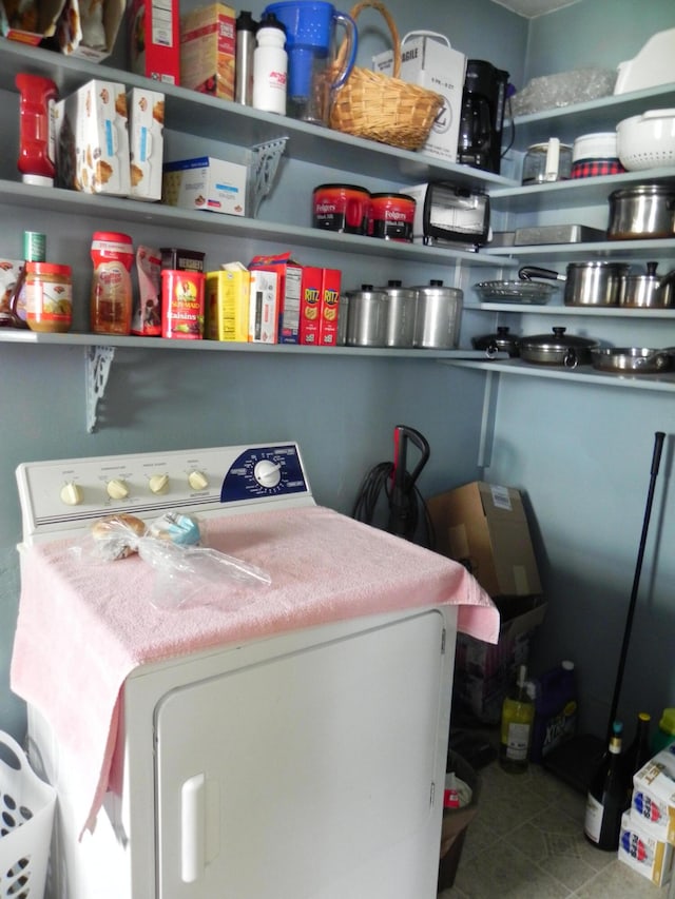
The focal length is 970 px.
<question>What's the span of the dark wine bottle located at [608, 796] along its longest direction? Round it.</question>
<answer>approx. 0.3 metres</answer>
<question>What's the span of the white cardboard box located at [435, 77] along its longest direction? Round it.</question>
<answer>approx. 0.4 metres</answer>
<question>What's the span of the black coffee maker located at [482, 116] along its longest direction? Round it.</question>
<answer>approx. 0.3 metres</answer>
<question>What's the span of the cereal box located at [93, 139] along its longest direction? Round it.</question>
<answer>approx. 0.2 metres</answer>
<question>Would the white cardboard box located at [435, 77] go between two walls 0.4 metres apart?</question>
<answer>yes</answer>
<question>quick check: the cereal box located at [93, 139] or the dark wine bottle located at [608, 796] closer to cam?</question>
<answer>the cereal box</answer>
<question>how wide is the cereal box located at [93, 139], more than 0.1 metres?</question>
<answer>yes</answer>
